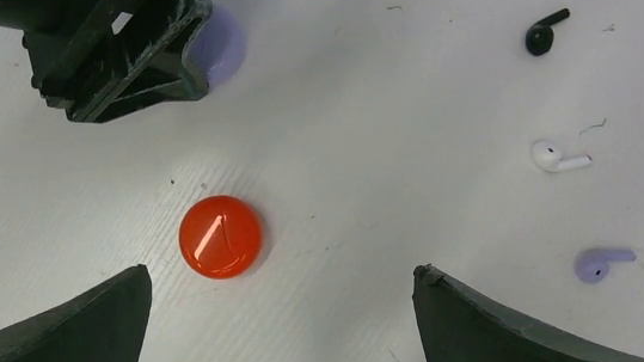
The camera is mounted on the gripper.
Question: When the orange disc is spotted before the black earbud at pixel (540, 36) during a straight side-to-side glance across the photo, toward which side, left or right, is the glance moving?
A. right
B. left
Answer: A

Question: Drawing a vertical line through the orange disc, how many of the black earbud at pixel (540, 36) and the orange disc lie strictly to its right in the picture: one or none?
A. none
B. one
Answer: B

